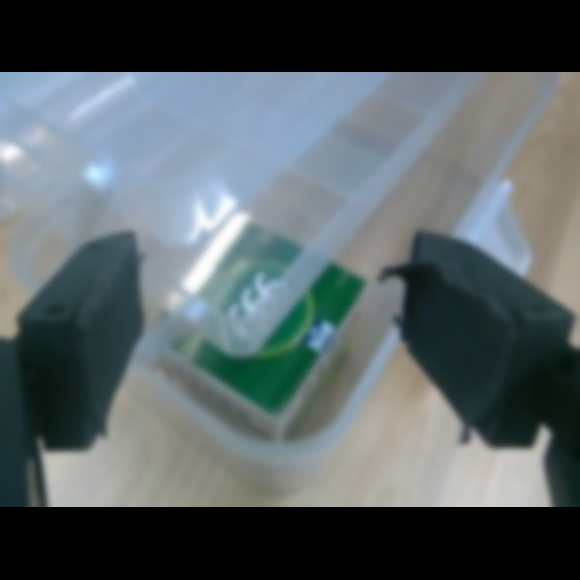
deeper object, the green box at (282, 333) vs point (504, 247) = Point (504, 247)
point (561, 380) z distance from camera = 7.7 cm
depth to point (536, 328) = 7.7 cm
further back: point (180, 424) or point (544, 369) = Point (180, 424)
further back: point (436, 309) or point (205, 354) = Point (205, 354)
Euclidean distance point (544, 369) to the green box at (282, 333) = 14.9 cm
